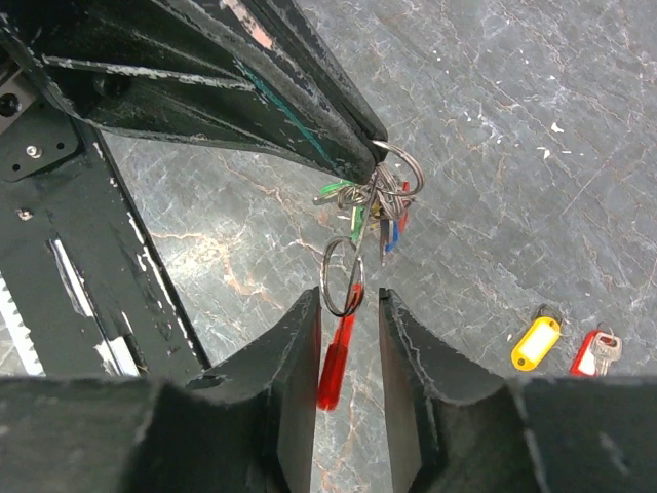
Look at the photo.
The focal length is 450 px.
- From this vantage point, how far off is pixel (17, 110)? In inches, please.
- Maybe 4.7 in.
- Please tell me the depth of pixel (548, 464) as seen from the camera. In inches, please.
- Approximately 1.2 in.
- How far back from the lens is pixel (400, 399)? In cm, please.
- About 7.9 cm from the camera.
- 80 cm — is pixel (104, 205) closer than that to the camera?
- yes
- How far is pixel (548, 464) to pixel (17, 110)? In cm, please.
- 14.0 cm or so.
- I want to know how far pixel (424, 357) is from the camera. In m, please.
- It's 0.088 m away.
